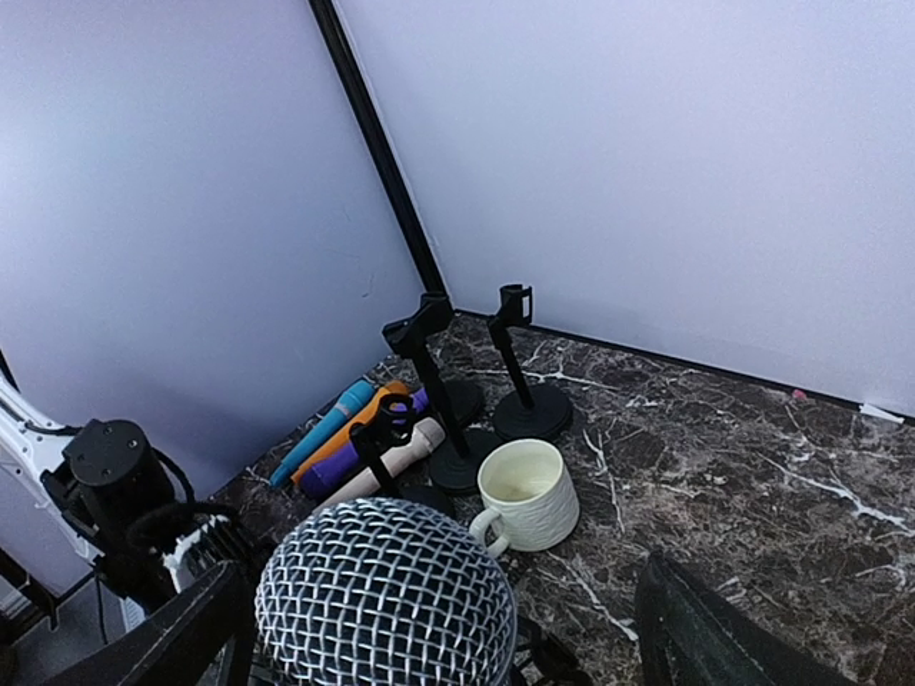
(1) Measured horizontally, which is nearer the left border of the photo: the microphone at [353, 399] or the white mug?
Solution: The microphone
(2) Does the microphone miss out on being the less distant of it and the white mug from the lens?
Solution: Yes
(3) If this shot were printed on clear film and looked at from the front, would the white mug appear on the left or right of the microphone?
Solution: Right
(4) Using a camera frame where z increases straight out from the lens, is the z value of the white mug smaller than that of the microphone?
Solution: Yes
